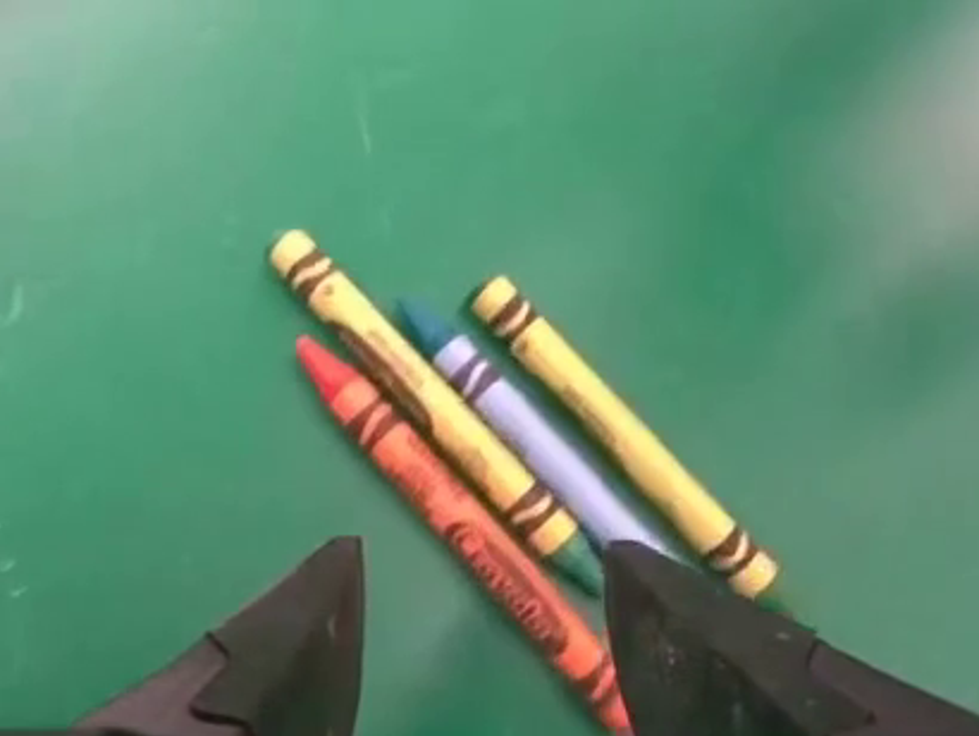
Q: How far ahead, along the approach direction, is the blue crayon at x=493, y=395 from the gripper fingers?
A: 12.9cm
B: 4.3cm
C: 2.4cm
D: 7.4cm
A: B
Q: left or right to line up w/ the yellow crayon at x=715, y=536?
A: right
B: left
A: A
Q: What's the planar correction from the current tool axis to the blue crayon at x=493, y=395?
A: Right: 0.4cm, up: 1.3cm
Q: What's the distance from the claw tips to the red-orange crayon at x=509, y=574?
A: 4.9cm
B: 2.8cm
A: B
Q: Measured only along the gripper's pointing direction, how far away from the fingertips is the yellow crayon at x=715, y=536?
A: 3.3cm
B: 5.0cm
A: A
